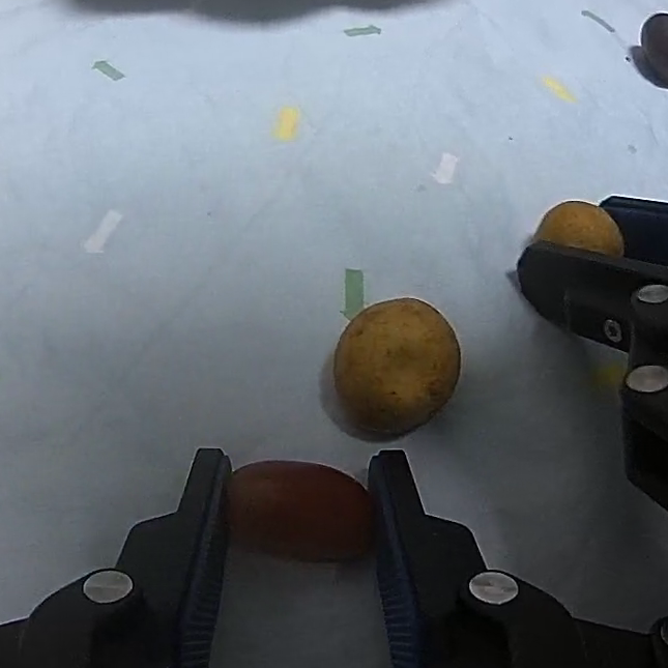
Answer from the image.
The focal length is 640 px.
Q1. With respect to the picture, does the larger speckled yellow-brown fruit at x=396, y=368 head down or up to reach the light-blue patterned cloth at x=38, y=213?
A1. up

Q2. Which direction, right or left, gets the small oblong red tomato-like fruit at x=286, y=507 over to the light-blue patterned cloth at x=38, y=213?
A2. left

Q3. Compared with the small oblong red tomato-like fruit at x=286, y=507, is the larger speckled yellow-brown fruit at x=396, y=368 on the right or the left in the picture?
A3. right

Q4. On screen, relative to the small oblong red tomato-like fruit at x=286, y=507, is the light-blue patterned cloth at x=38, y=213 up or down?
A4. up

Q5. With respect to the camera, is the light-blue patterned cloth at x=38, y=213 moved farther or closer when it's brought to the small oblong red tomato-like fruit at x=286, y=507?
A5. closer

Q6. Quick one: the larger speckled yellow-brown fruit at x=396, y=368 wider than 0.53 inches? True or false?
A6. true

